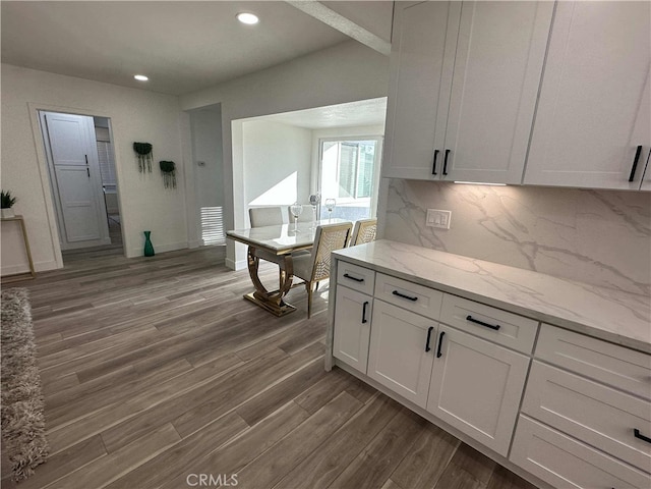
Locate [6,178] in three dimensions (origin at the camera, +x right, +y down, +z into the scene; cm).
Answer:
(-392, -81, 358)

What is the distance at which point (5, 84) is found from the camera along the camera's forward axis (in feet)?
11.2

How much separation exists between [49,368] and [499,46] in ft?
11.4

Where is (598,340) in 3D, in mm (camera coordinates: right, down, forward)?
(1031, 363, 1101)

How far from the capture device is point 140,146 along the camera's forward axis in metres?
4.49

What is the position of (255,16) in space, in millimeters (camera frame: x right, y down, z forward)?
(-509, -1660, 2129)

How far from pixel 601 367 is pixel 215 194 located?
573 centimetres

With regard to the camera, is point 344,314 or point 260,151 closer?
point 344,314

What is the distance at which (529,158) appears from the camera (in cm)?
141

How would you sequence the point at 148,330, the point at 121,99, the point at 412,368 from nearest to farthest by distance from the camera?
the point at 412,368 → the point at 148,330 → the point at 121,99

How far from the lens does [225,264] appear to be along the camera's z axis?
14.8ft

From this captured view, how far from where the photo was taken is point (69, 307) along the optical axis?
3000 millimetres

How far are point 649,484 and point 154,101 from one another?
6.05 meters

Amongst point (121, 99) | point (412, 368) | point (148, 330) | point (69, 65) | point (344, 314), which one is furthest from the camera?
point (121, 99)

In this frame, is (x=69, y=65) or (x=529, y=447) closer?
(x=529, y=447)

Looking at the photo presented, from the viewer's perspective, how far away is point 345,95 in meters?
2.59

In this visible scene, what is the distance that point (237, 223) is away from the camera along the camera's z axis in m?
4.24

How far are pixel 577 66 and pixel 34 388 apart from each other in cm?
348

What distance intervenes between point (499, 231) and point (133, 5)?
288 centimetres

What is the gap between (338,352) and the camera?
2084 millimetres

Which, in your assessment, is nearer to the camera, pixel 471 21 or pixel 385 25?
pixel 471 21

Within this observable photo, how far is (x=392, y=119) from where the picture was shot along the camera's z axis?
1874 mm

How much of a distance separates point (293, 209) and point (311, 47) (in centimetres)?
159
